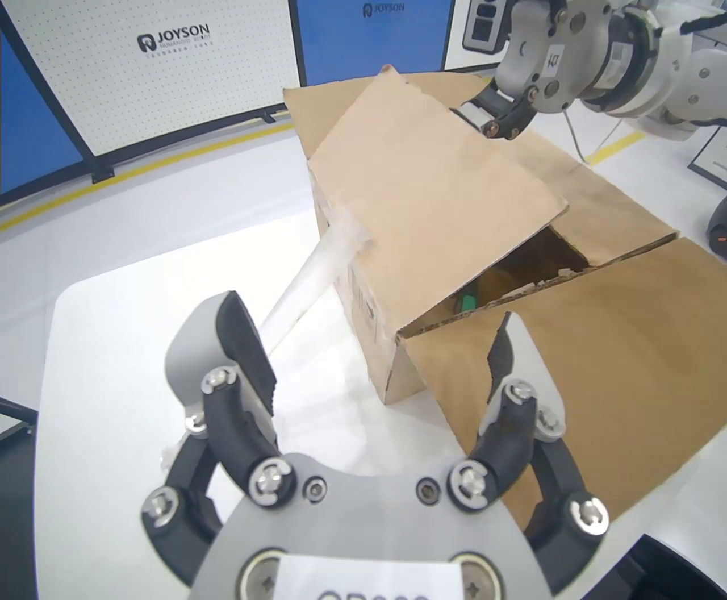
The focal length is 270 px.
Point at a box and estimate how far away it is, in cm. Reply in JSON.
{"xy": [619, 305], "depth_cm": 18.4}
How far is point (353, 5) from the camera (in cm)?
179.3
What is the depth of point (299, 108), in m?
0.32
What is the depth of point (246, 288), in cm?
39.1
